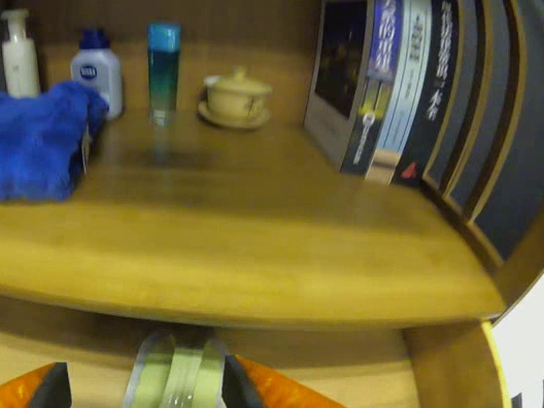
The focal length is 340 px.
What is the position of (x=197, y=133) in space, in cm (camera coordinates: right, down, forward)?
(-8.4, -9.7, 38.7)

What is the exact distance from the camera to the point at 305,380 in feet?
0.87

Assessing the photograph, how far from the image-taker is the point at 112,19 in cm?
35.3

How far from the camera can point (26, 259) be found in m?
0.16

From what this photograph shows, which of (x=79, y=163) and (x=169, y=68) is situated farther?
(x=169, y=68)

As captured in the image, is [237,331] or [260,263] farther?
[237,331]

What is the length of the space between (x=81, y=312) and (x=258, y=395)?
22.2 centimetres

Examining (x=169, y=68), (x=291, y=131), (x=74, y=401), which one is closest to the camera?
(x=74, y=401)

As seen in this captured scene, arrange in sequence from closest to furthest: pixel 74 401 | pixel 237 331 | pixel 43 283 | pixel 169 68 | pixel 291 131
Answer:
pixel 43 283 < pixel 74 401 < pixel 237 331 < pixel 169 68 < pixel 291 131

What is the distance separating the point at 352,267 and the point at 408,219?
0.12 meters

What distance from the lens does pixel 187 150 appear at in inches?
13.28

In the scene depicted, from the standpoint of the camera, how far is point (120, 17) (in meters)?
0.35

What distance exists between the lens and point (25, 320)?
0.22 m

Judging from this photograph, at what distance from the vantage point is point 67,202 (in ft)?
0.72

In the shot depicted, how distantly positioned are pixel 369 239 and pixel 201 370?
172 mm

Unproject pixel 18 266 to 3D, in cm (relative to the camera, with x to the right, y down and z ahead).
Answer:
(-14.8, 4.1, 15.5)

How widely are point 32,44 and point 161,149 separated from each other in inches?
9.67

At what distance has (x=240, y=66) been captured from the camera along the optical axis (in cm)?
43.3

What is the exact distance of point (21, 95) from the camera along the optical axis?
0.32m

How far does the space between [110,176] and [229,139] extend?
0.16m

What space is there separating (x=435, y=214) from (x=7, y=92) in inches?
21.25

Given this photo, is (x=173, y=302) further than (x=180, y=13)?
No

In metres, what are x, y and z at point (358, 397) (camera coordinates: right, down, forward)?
(0.100, 0.195, 0.262)
